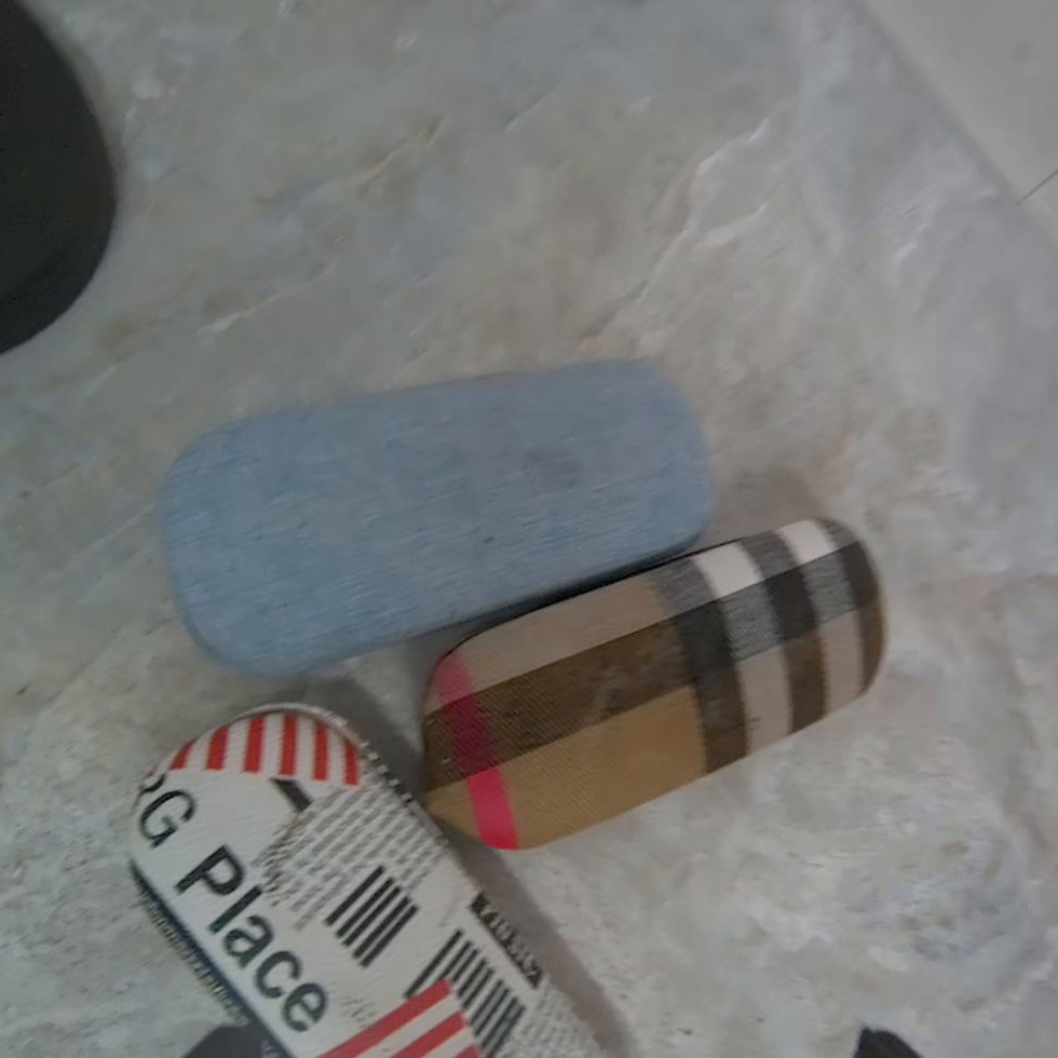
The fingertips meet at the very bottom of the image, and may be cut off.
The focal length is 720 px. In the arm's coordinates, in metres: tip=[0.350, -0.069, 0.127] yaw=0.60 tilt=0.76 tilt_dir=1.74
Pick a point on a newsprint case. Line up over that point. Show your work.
Newsprint case: pixel (385, 966)
Where the gripper would land: (429, 938)
Error right in the image ~ -0.011 m
Error up in the image ~ -0.005 m
Image right, in the arm's axes = (cos(yaw), sin(yaw)) = (cos(0.60), sin(0.60)) = (0.825, 0.565)
Image up, in the arm's axes = (-sin(yaw), cos(yaw)) = (-0.565, 0.825)
Move = error right * image right + error up * image up = -0.011 * (0.825, 0.565) + (-0.005) * (-0.565, 0.825) = (-0.006, -0.010) m
Target = tip + move = (0.350, -0.069) + (-0.006, -0.010) = (0.344, -0.079) m
Distance to move = sqrt((-0.006)**2 + (-0.010)**2) = 0.012 m
Lined up before the move (within 0.02 m)? 0.012 < 0.02, so yes
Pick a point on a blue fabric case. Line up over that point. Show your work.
Blue fabric case: pixel (442, 515)
Where the gripper would land: (429, 938)
Error right in the image ~ 0.000 m
Error up in the image ~ 0.098 m
Image right, in the arm's axes = (cos(yaw), sin(yaw)) = (cos(0.60), sin(0.60)) = (0.825, 0.565)
Image up, in the arm's axes = (-sin(yaw), cos(yaw)) = (-0.565, 0.825)
Move = error right * image right + error up * image up = 0.000 * (0.825, 0.565) + 0.098 * (-0.565, 0.825) = (-0.055, 0.081) m
Target = tip + move = (0.350, -0.069) + (-0.055, 0.081) = (0.295, 0.012) m
Distance to move = sqrt((-0.055)**2 + 0.081**2) = 0.098 m
Lined up before the move (within 0.02 m)? 0.098 >= 0.02, so no
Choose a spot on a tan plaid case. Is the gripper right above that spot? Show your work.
Tan plaid case: pixel (652, 687)
Where the gripper would land: (429, 938)
Error right in the image ~ 0.058 m
Error up in the image ~ 0.058 m
Image right, in the arm's axes = (cos(yaw), sin(yaw)) = (cos(0.60), sin(0.60)) = (0.825, 0.565)
Image up, in the arm's axes = (-sin(yaw), cos(yaw)) = (-0.565, 0.825)
Move = error right * image right + error up * image up = 0.058 * (0.825, 0.565) + 0.058 * (-0.565, 0.825) = (0.015, 0.081) m
Target = tip + move = (0.350, -0.069) + (0.015, 0.081) = (0.365, 0.012) m
Distance to move = sqrt(0.015**2 + 0.081**2) = 0.082 m
Lined up (within 0.02 m)? 0.082 >= 0.02, so no
